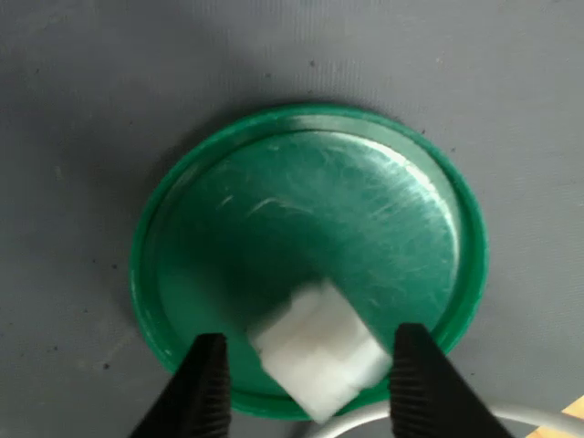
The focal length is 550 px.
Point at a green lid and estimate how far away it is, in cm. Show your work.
Pixel: (301, 201)
Edge pixels: (142, 332), (462, 178)
Apparent size = sqrt((462 - 142)^2 + (332 - 178)^2) = 355 px
Physical size ≈ 8.8 cm
Depth = focal length * physical size / apparent size = 550 * 8.8 / 355 = 13.6 cm
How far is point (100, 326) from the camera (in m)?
0.15
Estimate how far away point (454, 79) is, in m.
0.12
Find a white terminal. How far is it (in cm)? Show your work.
Pixel: (320, 351)
Edge pixels: (283, 306), (354, 397)
Apparent size = sqrt((354 - 283)^2 + (397 - 306)^2) = 115 px
Physical size ≈ 3.0 cm
Depth = focal length * physical size / apparent size = 550 * 3.0 / 115 = 14.3 cm
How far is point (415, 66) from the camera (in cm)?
12.3
